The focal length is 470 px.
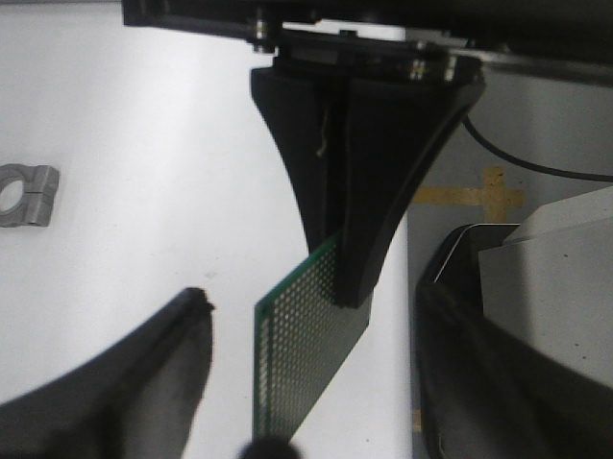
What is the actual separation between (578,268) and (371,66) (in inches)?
22.22

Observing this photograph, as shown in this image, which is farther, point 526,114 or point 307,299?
point 526,114

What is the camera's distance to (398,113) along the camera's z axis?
0.328ft

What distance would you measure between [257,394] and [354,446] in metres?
0.155

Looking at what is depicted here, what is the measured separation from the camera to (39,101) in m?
0.323

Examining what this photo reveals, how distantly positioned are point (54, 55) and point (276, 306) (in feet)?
1.053

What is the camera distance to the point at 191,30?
0.415ft

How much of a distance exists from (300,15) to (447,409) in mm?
95

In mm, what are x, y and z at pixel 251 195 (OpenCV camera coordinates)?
(-34, -21, 286)

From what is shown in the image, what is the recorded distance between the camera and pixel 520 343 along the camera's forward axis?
0.087 m

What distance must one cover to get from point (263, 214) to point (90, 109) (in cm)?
14.4

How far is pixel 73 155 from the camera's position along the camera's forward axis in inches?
12.11

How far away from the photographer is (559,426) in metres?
0.065

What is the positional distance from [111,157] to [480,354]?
27.9cm

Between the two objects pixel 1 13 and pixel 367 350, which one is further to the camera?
pixel 1 13

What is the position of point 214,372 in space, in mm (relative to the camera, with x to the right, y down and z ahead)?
(-49, 77, 259)

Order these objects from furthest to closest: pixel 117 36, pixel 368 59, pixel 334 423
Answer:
pixel 117 36
pixel 334 423
pixel 368 59

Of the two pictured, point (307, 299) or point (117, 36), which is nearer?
point (307, 299)

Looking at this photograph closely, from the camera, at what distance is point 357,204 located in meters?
0.118

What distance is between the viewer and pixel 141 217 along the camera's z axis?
0.949 ft

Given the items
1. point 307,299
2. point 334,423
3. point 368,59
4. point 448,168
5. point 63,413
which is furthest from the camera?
point 448,168

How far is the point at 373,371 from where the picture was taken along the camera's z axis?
0.819 feet

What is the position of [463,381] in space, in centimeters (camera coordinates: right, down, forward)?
(2.9, 2.8, 8.9)
